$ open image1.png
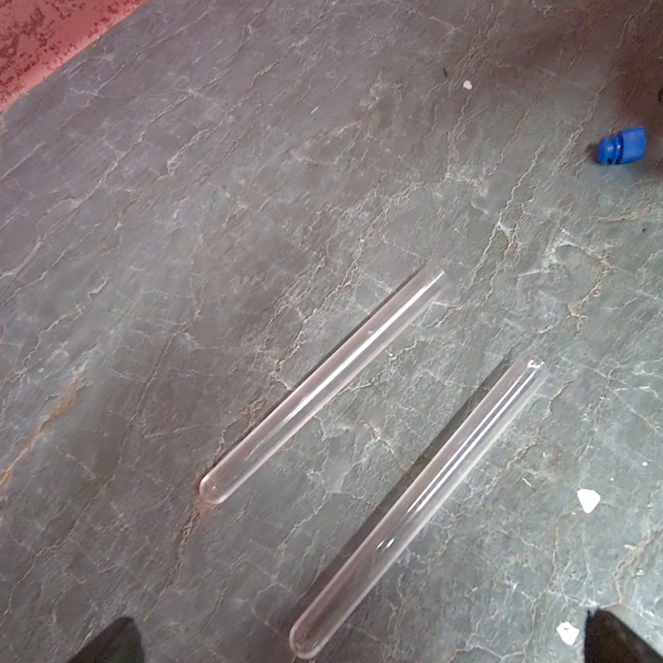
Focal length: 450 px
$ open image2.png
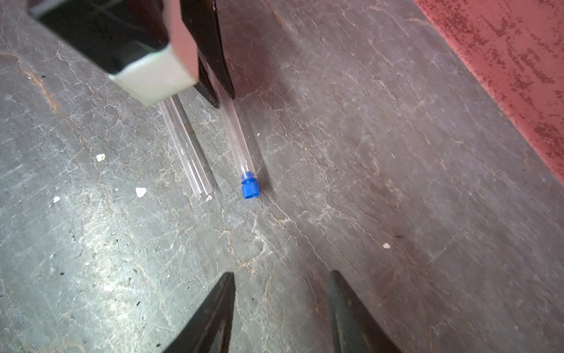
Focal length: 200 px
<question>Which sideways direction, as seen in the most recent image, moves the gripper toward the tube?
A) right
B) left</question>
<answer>B) left</answer>
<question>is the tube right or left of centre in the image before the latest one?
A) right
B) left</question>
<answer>A) right</answer>
